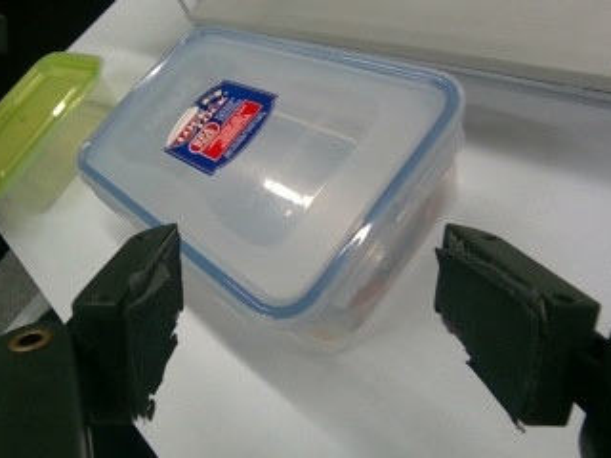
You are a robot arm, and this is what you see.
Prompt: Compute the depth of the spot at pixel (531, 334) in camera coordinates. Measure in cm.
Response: 7.2

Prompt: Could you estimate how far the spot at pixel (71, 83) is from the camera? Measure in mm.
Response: 335

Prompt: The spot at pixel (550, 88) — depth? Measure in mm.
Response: 229

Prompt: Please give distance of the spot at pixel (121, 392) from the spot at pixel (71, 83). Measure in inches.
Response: 13.8

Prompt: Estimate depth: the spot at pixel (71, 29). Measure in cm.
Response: 73.4

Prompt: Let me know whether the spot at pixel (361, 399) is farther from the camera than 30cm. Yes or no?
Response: no

